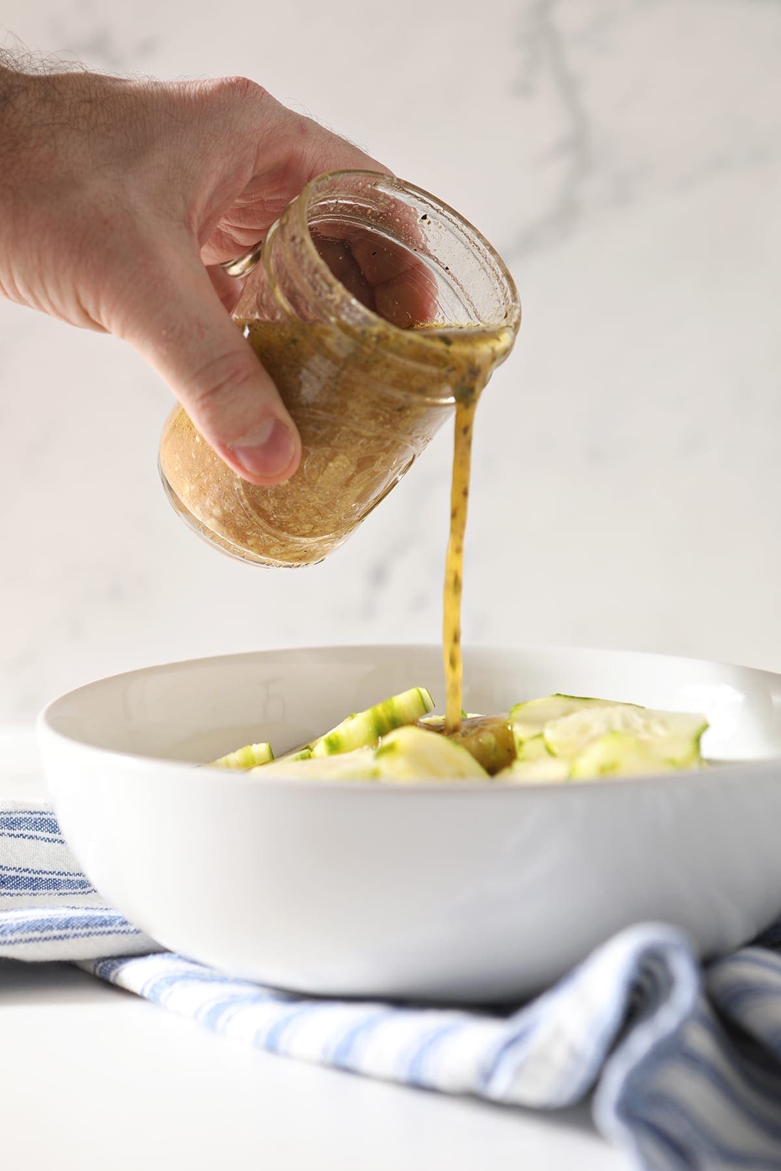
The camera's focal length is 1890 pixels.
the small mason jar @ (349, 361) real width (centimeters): 7
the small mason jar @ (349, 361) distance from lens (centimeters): 46
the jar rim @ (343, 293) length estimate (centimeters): 7
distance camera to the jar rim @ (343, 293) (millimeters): 461
